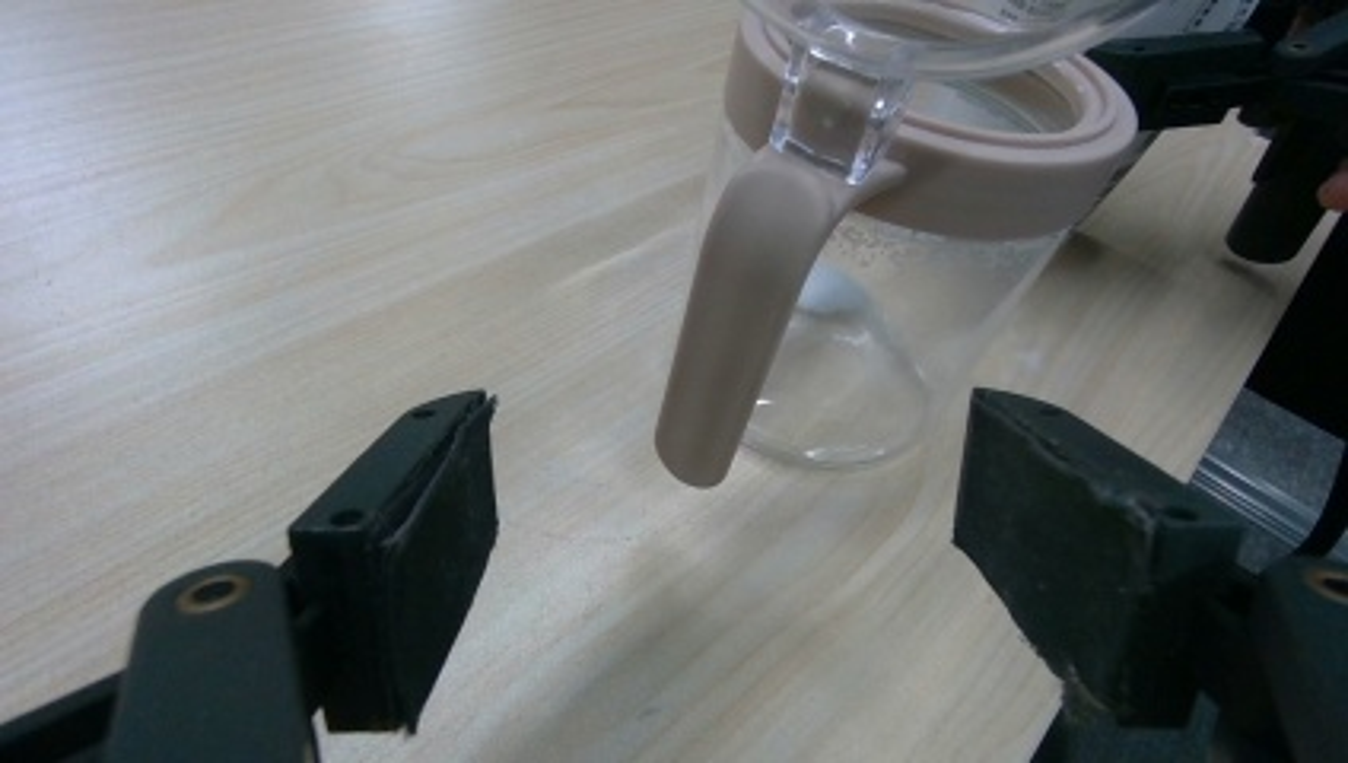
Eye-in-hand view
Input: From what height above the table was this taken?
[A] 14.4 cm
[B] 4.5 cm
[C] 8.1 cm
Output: A
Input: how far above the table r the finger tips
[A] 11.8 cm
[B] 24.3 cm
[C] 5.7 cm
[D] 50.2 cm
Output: C
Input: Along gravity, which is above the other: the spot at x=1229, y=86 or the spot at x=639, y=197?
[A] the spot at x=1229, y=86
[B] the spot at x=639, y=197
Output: A
